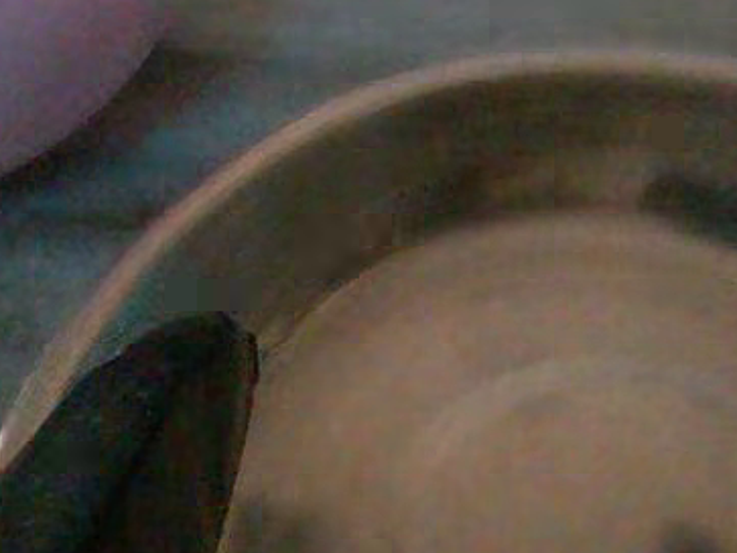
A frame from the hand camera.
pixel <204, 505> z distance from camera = 8.3 centimetres
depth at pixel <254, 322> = 13.6 centimetres
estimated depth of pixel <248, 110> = 17.3 centimetres
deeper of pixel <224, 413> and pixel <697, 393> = pixel <697, 393>
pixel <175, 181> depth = 16.3 centimetres
